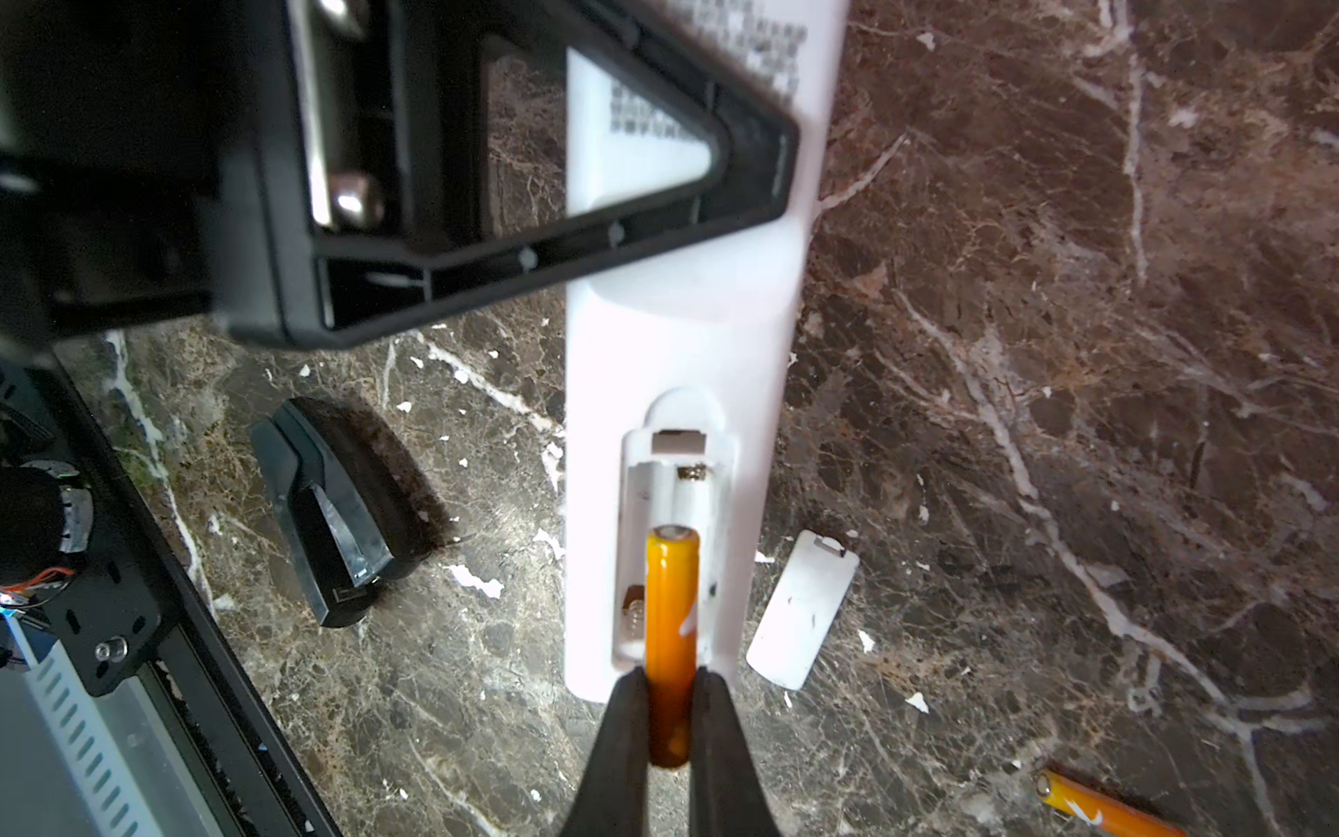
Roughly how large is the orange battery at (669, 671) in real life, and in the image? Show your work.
True size ≈ 4.3 cm
Edges: (667, 767), (673, 525)
Apparent size = √((673 - 667)² + (767 - 525)²) = 242 px
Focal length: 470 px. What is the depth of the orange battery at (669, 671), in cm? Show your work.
Distance = focal length · true size / apparent size = 470 · 4.3 / 242 = 8.4 cm
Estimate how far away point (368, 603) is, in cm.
23.7
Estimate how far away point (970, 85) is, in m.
0.20
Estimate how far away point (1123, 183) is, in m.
0.18
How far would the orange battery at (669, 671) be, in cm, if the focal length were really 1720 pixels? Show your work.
Distance = focal length · true size / apparent size = 1720 · 4.3 / 242 = 30.6 cm
